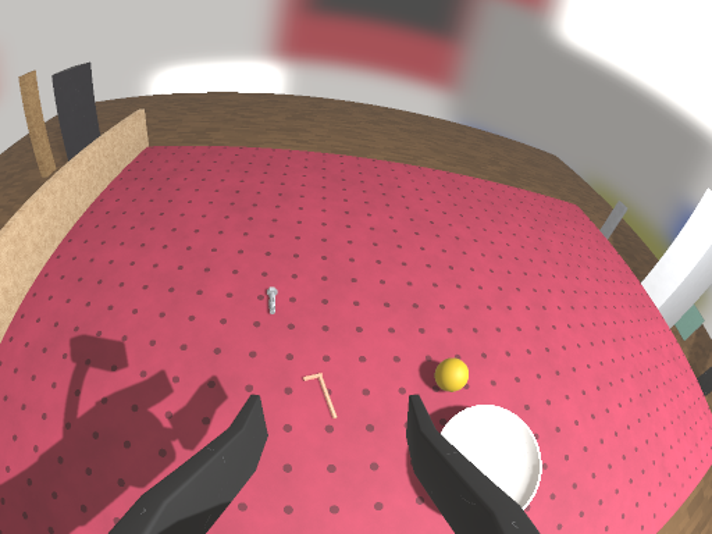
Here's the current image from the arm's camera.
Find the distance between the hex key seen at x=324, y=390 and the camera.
Roughly 330 millimetres
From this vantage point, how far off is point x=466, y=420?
Roughly 311 millimetres
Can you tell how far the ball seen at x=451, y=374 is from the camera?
Roughly 334 millimetres
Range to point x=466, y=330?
Roughly 436 millimetres
